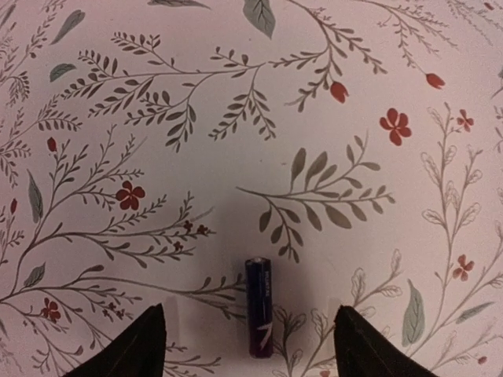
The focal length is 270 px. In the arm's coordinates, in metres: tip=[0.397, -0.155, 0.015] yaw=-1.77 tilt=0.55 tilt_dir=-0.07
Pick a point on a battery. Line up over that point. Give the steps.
Battery: pixel (259, 292)
Where the gripper would land: (251, 316)
Error right in the image ≈ 0.003 m
Error up in the image ≈ 0.011 m
Image right, in the arm's axes = (cos(yaw), sin(yaw)) = (cos(-1.77), sin(-1.77)) = (-0.198, -0.980)
Image up, in the arm's axes = (-sin(yaw), cos(yaw)) = (0.980, -0.198)
Move = error right × image right + error up × image up = 0.003 × (-0.198, -0.980) + 0.011 × (0.980, -0.198) = (0.010, -0.005) m
Target = tip + move = (0.397, -0.155) + (0.010, -0.005) = (0.407, -0.160) m
Length of the move = √(0.010² + (-0.005)²) = 0.011 m
Already lined up (within 0.02 m)? 0.011 < 0.02, so yes
